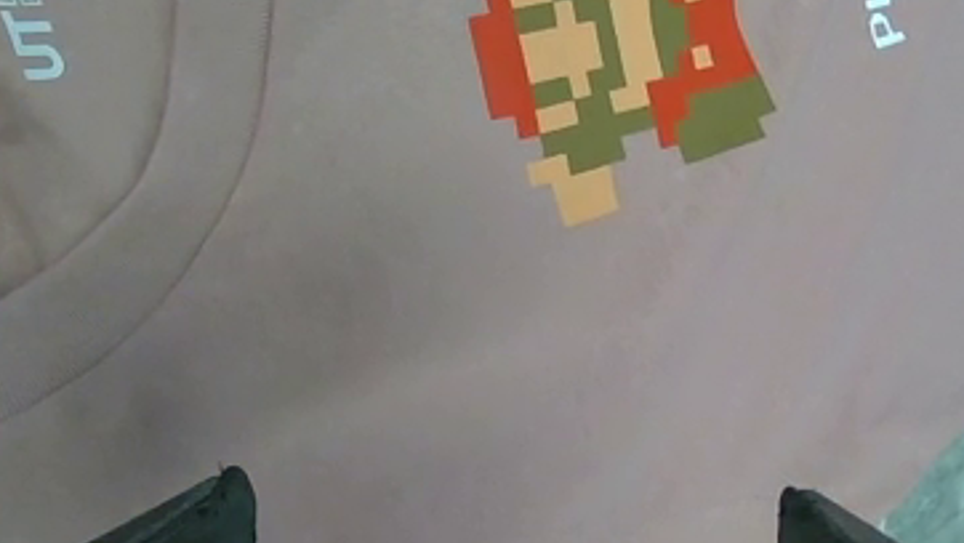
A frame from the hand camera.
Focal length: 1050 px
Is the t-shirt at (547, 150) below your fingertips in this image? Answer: No
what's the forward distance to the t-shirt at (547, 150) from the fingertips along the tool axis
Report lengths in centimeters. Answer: Around 15.9 centimeters
